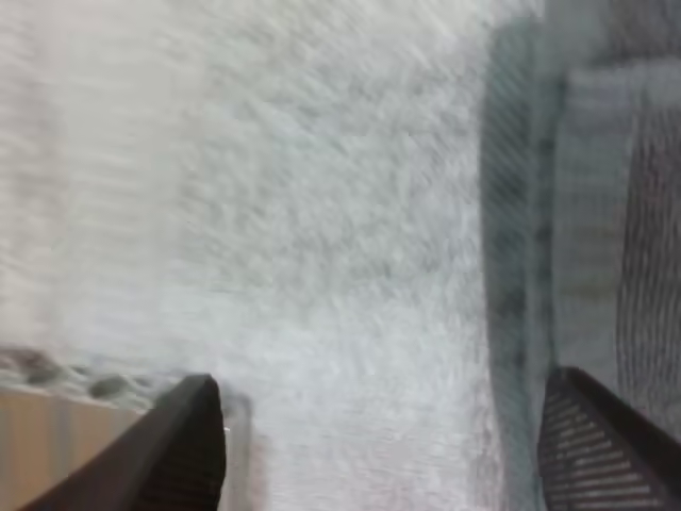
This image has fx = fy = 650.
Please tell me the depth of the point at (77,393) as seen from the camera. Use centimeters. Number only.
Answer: 20.4
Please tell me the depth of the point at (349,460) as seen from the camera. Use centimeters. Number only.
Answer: 19.6
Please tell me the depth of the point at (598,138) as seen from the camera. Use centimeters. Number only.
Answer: 15.4
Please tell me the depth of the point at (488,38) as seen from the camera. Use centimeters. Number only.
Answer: 15.6
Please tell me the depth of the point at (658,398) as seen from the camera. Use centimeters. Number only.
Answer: 16.8
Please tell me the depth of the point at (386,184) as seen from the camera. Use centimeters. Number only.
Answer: 16.9
